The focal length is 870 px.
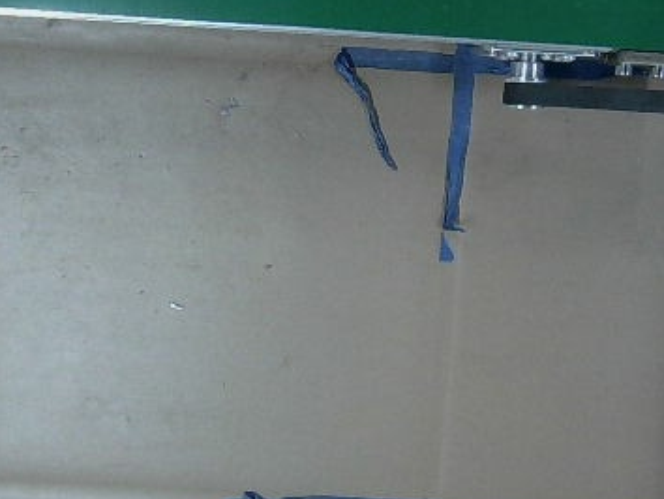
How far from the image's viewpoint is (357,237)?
1.489 ft

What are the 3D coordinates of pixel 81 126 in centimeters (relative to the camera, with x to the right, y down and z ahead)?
(-12.7, -6.3, 45.1)

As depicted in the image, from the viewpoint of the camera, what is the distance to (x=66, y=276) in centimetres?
46.6

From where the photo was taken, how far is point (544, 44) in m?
0.363

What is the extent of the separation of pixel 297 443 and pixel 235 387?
0.149 ft

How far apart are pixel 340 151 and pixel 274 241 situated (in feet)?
0.191

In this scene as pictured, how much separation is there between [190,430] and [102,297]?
0.280 feet

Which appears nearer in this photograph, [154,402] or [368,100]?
[368,100]

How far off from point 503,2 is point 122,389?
280 millimetres

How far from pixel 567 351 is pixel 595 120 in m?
0.122

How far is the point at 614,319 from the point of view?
0.454 m

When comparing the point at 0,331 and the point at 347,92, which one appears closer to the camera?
the point at 347,92

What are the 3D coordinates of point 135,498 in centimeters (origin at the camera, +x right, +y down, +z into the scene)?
(-10.6, 13.5, 48.7)

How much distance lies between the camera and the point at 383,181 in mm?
448

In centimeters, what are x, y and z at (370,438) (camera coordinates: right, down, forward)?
(2.1, 10.1, 47.3)

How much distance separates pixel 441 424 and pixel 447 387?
21 mm

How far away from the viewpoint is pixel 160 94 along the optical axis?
1.464 ft

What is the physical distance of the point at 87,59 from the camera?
445 mm

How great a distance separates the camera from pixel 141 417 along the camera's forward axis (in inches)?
18.82

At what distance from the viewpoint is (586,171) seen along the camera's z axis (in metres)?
0.441

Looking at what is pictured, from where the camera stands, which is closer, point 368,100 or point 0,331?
point 368,100
